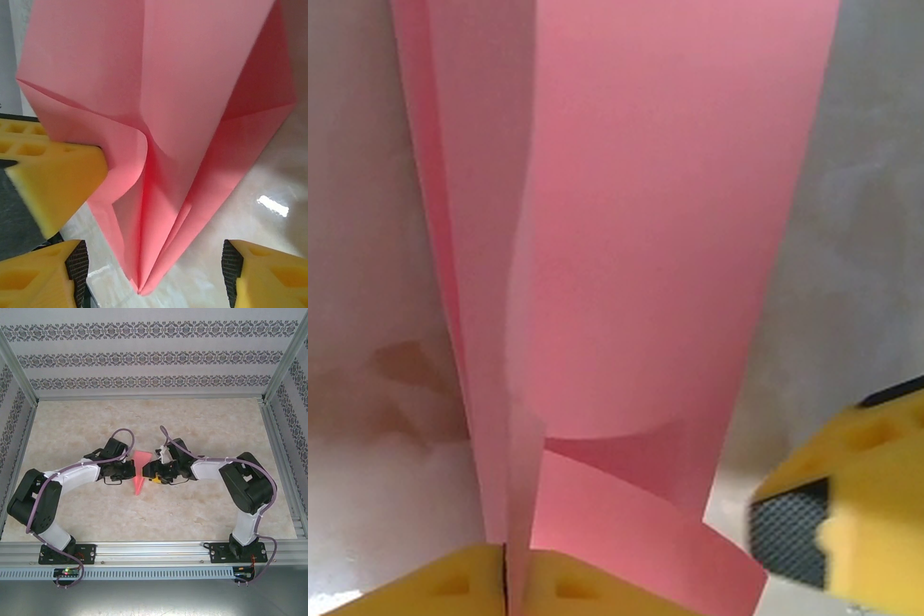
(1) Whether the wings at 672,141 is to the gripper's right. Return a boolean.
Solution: true
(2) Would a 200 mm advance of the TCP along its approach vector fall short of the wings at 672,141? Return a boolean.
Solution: false
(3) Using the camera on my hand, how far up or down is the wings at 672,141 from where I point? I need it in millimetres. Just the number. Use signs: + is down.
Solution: -38
